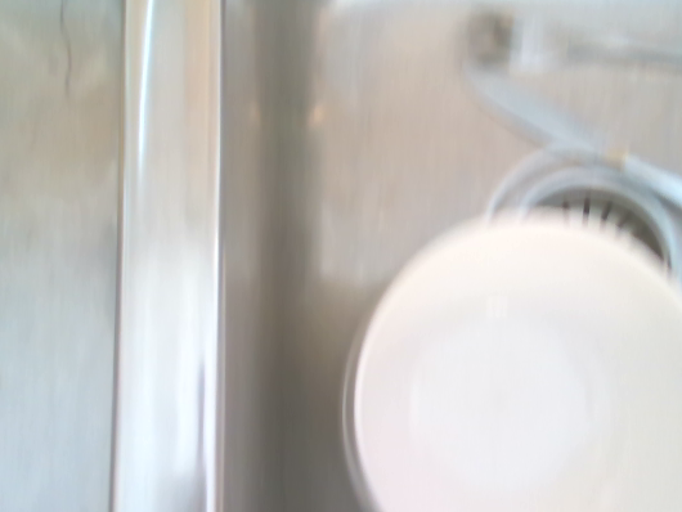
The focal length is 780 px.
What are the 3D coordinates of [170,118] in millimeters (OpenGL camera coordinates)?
(-50, 41, -230)

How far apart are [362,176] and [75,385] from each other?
7.30 inches

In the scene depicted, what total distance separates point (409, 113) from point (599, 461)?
0.654 ft

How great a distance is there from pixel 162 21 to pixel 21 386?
0.246 m

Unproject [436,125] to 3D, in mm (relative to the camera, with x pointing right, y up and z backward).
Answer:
(52, 71, -424)

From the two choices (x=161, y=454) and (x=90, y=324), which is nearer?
(x=161, y=454)

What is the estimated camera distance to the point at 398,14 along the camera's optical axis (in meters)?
0.428

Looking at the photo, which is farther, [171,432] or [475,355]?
[475,355]

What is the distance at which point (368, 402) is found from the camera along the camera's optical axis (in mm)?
327

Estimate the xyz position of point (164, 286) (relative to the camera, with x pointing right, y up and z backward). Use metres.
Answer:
(-0.051, -0.009, -0.225)

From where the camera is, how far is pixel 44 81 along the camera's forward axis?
41.6 centimetres

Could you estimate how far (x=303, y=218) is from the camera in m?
0.417

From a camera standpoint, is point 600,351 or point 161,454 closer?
point 161,454

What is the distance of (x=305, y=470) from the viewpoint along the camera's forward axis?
0.407m

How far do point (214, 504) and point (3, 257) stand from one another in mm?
244

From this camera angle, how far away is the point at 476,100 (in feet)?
1.398

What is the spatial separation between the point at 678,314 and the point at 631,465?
0.224 feet

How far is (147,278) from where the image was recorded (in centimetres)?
22.5

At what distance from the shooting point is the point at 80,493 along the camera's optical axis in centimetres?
40.0

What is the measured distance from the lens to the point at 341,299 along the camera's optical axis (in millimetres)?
415

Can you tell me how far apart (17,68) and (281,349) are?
8.06 inches
